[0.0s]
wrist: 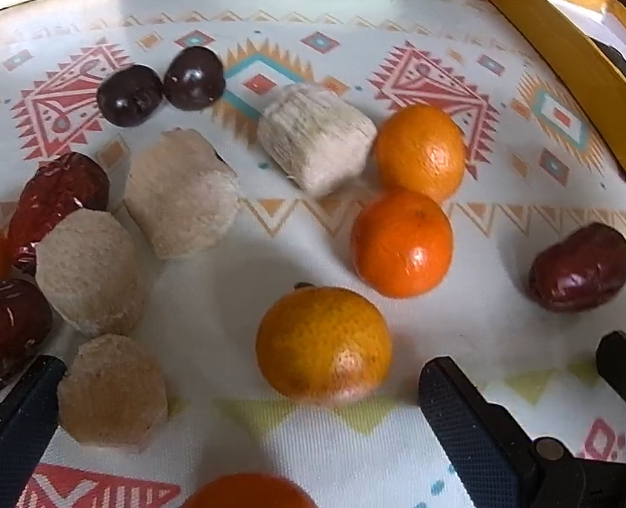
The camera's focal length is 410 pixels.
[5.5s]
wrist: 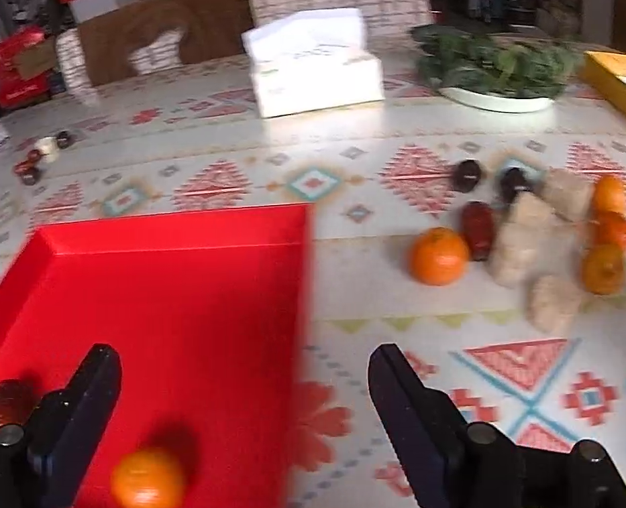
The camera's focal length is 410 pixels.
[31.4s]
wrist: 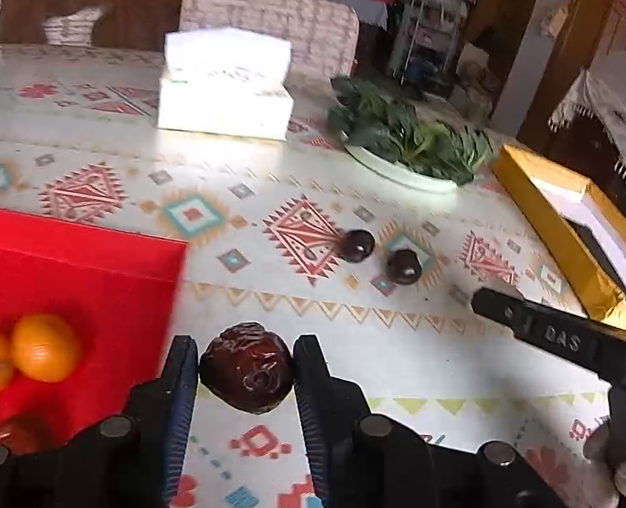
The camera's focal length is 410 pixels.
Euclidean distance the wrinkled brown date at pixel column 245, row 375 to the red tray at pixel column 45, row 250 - 19.6 centimetres
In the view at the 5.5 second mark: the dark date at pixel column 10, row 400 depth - 18.5 centimetres
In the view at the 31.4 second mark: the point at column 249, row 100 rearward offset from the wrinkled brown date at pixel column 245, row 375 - 29.4 centimetres
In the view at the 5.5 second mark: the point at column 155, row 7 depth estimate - 78.2 centimetres
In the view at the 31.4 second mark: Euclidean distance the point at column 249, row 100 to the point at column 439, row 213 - 23.1 centimetres
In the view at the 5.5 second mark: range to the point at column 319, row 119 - 43.6 centimetres
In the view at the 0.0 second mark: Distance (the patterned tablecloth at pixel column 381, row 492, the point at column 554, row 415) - 6.9 centimetres
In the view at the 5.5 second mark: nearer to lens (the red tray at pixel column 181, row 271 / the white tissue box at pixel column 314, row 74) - the red tray
